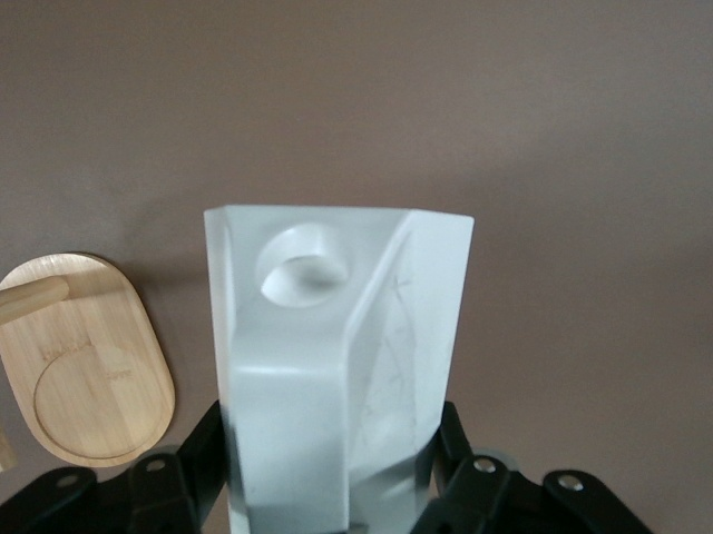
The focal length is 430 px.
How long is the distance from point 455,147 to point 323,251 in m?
0.391

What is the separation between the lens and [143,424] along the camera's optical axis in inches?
17.09

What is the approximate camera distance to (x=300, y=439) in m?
0.090

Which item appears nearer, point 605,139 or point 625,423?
point 605,139

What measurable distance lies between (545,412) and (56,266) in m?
0.552

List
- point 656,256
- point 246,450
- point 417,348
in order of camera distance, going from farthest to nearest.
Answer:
point 656,256
point 417,348
point 246,450

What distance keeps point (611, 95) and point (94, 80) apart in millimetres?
531

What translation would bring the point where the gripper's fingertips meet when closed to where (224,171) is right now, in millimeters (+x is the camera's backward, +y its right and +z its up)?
(-258, -122, 160)

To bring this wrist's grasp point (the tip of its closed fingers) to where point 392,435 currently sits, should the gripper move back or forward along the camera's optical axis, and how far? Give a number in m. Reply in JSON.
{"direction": "back", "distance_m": 0.047}

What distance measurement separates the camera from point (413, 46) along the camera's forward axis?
0.434 meters

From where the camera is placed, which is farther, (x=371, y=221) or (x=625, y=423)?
(x=625, y=423)

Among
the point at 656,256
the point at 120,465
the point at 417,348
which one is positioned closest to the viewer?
the point at 417,348

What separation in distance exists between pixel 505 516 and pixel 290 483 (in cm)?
5.2

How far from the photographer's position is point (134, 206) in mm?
413

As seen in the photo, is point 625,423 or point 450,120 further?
point 625,423

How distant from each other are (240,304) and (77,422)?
1.441ft

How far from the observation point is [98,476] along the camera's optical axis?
0.444 metres

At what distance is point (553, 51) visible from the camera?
0.459 meters

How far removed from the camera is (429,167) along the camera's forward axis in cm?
45.5

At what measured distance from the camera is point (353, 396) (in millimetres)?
100

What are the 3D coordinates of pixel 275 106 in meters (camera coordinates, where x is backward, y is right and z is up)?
(-0.421, -0.082, 0.162)

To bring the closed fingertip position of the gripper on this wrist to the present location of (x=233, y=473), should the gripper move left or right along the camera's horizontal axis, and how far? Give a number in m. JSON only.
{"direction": "left", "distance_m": 0.024}

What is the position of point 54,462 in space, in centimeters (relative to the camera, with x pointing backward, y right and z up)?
(-43.5, -31.1, -19.4)

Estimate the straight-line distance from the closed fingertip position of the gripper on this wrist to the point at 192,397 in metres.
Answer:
0.336

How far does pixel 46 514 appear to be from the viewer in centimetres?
9.1

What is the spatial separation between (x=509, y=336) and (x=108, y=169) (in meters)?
0.455

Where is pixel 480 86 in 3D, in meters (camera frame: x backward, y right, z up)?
(-0.451, 0.127, 0.195)
